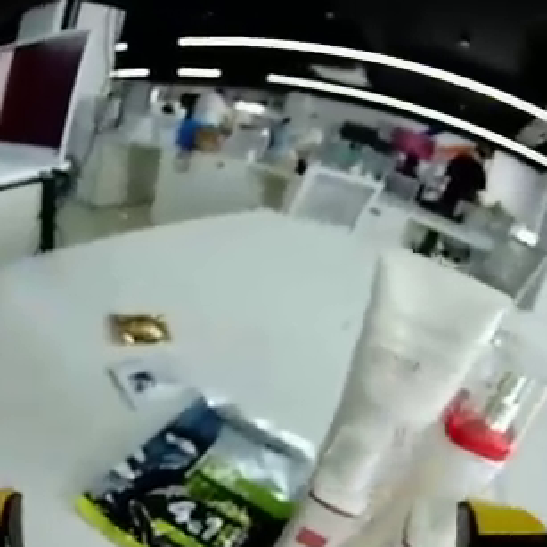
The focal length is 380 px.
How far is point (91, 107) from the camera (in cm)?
304.1
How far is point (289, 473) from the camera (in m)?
0.269
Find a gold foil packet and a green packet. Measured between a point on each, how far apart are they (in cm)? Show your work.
Gold foil packet: at (136, 328), depth ~ 40.0 cm
Green packet: at (200, 505), depth ~ 22.8 cm
Gap in the image plane ~ 14.4 cm
Depth gap = 40.0 - 22.8 = 17.2 cm
Distance = sqrt(gap in the image plane**2 + depth gap**2) = sqrt(14.4**2 + 17.2**2) = 22.4 cm
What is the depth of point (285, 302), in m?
0.538
